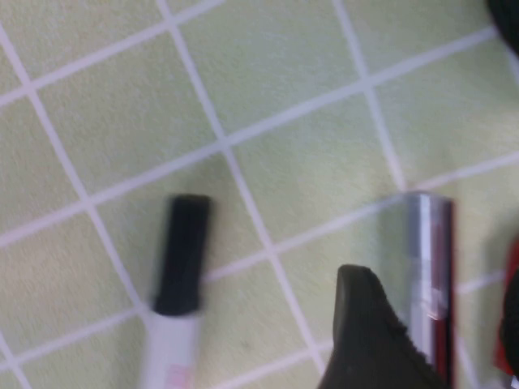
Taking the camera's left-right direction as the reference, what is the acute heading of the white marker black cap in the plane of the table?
Roughly 84 degrees
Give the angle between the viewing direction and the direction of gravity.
Roughly 10 degrees
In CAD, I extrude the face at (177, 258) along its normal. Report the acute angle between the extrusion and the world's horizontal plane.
Roughly 79 degrees
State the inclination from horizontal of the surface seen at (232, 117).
Roughly 0 degrees
